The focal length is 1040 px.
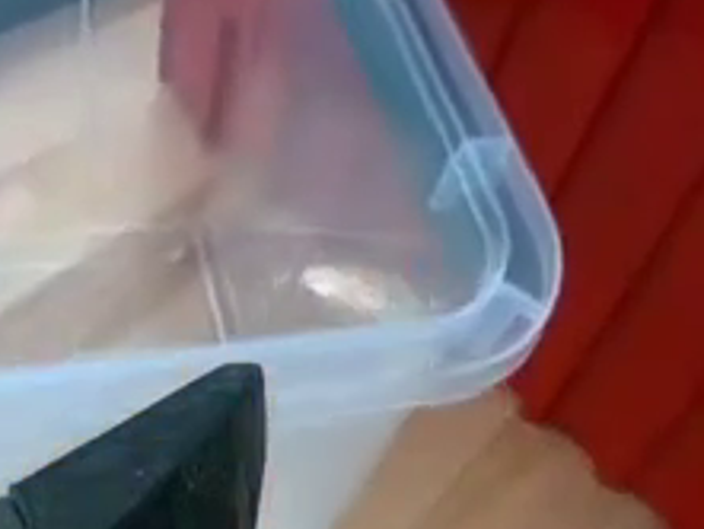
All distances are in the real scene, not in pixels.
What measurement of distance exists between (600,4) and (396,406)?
0.126m

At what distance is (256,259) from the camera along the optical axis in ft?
1.079

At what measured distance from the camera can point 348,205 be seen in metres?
0.254

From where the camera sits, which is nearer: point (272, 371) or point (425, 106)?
point (272, 371)

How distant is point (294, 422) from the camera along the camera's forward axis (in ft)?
0.535

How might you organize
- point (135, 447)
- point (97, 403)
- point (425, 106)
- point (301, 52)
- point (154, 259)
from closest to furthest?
point (135, 447), point (97, 403), point (425, 106), point (301, 52), point (154, 259)

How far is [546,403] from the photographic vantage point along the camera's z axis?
0.334 metres

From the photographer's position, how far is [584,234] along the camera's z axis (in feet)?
0.942

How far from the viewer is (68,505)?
7.7 centimetres

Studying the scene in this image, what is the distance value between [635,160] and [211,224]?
0.523 ft

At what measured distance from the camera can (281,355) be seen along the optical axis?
0.531 feet

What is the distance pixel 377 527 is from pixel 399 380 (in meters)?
0.155

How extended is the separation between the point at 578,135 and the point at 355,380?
132mm

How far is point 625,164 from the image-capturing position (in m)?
0.264

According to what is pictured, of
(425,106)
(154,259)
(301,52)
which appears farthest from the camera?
(154,259)

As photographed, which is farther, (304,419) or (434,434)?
(434,434)

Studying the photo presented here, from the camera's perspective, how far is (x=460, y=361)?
16.8 cm

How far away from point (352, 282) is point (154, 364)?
105mm

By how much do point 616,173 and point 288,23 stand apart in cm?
9.9

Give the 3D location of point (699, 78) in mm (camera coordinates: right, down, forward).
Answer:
(81, -44, 234)

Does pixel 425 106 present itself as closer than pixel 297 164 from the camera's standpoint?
Yes

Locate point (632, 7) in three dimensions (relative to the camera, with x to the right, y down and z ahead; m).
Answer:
(0.066, -0.061, 0.237)

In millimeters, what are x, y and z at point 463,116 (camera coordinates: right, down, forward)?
(22, -29, 203)
